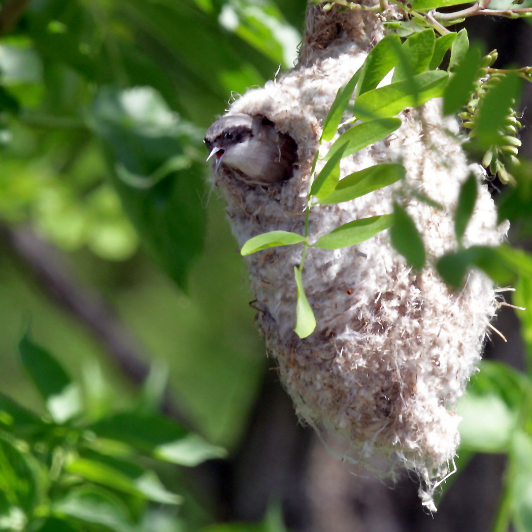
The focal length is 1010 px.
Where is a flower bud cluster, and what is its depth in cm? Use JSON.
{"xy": [505, 126], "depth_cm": 27.8}
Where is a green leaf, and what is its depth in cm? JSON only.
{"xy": [143, 162], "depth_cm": 48.2}
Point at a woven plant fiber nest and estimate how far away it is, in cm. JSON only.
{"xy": [367, 287], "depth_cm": 36.5}
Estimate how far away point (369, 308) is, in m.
0.368
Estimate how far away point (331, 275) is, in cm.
36.6
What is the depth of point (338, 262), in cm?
36.6
